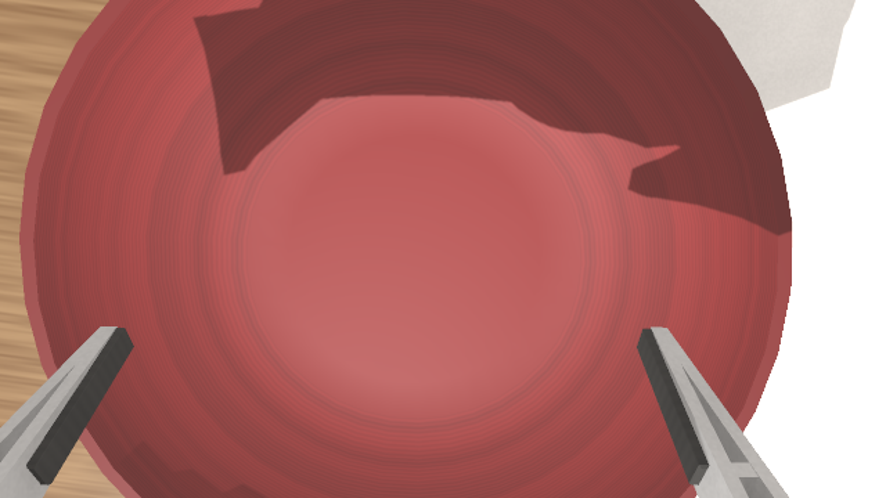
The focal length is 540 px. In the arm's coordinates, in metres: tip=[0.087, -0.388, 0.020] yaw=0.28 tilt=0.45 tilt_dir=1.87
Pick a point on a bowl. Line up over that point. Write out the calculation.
Bowl: at (403, 242)
Where the gripper would land: (404, 277)
Offset right in the image ≈ 0.001 m
Offset up in the image ≈ 0.009 m
Image right, in the arm's axes = (cos(yaw), sin(yaw)) = (cos(0.28), sin(0.28)) = (0.961, 0.276)
Image up, in the arm's axes = (-sin(yaw), cos(yaw)) = (-0.276, 0.961)
Move = offset right · image right + offset up · image up = 0.001 · (0.961, 0.276) + 0.009 · (-0.276, 0.961) = (-0.002, 0.009) m
New position = tip + move = (0.087, -0.388) + (-0.002, 0.009) = (0.085, -0.379) m
Distance to move = √((-0.002)² + 0.009²) = 0.009 m
Lined up before the move (within 0.02 m)? 0.009 < 0.02, so yes
